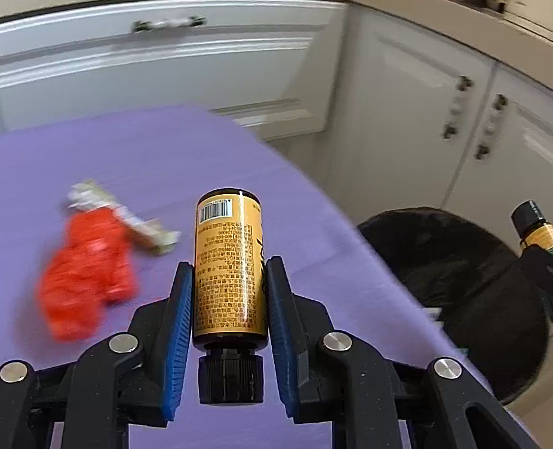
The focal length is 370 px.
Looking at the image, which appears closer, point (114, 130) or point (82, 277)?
point (82, 277)

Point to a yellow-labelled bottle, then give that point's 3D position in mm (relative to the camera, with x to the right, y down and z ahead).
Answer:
(229, 265), at (-14, 13, 110)

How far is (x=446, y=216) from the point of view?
0.447 metres

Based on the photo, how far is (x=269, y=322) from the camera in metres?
0.104

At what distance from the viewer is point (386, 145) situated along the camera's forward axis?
74.7cm

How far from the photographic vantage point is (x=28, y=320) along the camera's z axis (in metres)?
0.185

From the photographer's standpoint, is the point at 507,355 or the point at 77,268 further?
the point at 507,355

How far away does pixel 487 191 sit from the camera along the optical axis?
1.864 feet

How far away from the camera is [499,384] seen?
13.08 inches

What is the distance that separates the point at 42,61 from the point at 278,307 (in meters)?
0.559

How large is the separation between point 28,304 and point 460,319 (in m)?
0.472

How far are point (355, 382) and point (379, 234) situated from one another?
388 mm

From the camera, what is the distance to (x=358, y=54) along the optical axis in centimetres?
72.5

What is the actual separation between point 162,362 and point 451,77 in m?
0.653

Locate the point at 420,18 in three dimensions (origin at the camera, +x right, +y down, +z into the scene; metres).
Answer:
(0.269, -0.352, 0.540)

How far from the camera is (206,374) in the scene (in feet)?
0.328

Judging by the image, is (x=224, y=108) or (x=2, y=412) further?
(x=224, y=108)

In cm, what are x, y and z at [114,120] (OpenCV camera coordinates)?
(-18.3, -11.7, 37.5)
